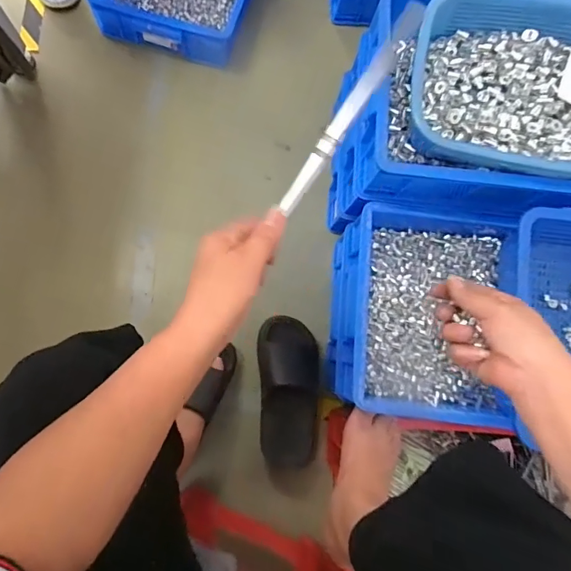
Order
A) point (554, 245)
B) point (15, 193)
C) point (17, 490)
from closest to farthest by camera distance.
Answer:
point (17, 490) → point (554, 245) → point (15, 193)

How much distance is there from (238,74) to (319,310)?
559mm

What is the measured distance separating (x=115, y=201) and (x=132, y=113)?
0.656 feet

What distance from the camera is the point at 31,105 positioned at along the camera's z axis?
827 mm

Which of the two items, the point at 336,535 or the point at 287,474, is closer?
the point at 336,535

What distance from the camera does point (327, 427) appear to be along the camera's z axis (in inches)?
32.35

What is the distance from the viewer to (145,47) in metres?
0.906

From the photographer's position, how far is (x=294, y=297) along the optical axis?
945 millimetres

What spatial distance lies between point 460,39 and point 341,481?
66.9 cm

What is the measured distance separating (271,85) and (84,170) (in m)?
0.455

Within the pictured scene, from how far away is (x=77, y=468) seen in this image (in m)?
0.285

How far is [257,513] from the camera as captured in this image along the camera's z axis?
0.785 meters

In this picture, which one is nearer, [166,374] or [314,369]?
[166,374]

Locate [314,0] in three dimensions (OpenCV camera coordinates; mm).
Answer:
(62, -673, 971)

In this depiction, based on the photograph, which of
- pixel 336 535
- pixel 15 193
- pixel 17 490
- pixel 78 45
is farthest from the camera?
pixel 78 45

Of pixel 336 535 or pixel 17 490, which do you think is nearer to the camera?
pixel 17 490

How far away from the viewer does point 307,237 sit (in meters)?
0.925

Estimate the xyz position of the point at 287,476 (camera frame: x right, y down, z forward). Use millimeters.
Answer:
(-6, 326, 774)

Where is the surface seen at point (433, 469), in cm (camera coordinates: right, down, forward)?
(15.7, 19.9, 51.7)

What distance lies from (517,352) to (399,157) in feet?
1.173

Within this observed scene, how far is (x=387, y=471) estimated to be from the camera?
2.188ft

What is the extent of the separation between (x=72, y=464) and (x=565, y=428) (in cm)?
36.7

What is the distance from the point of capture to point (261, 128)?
36.98 inches
